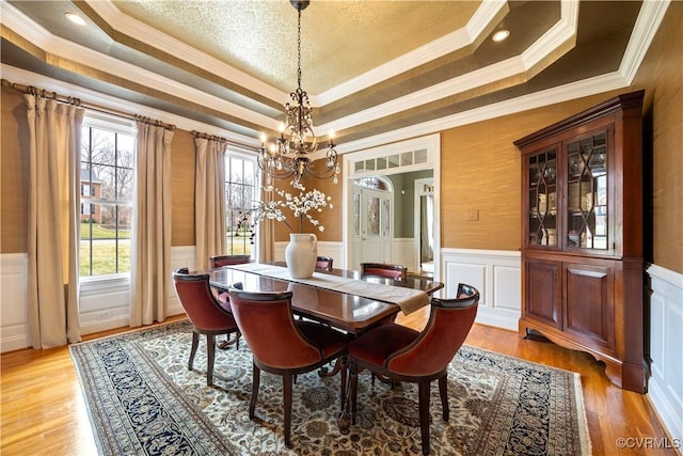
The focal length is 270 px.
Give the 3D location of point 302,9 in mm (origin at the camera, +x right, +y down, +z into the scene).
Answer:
(-331, -1857, 2332)

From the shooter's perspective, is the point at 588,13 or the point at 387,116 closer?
the point at 588,13

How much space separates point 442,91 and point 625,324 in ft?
9.39

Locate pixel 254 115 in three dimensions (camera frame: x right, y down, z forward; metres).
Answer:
(-1.33, -1.71, 4.20)

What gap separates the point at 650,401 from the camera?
1.91 metres

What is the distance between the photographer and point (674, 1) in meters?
1.62

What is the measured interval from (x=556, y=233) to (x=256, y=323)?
2810 mm

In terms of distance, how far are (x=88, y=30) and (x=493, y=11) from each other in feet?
11.3

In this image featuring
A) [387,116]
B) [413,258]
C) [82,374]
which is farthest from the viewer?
[413,258]

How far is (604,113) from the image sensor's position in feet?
7.14

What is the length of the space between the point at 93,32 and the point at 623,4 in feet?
13.5

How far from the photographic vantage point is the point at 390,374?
5.05 feet

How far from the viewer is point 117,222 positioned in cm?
346

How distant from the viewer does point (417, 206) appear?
755cm

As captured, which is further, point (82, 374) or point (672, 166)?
point (82, 374)

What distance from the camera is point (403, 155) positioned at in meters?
4.25

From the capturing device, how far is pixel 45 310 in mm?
2760

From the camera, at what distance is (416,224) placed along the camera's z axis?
24.8 feet

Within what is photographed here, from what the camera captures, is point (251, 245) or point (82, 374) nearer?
point (82, 374)

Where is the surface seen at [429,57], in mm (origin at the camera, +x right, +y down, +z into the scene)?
(934, -1811, 2914)

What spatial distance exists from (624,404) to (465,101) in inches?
120

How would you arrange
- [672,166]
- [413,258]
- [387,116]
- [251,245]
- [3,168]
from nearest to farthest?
[672,166] → [3,168] → [387,116] → [251,245] → [413,258]

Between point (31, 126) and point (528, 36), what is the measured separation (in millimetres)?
4712
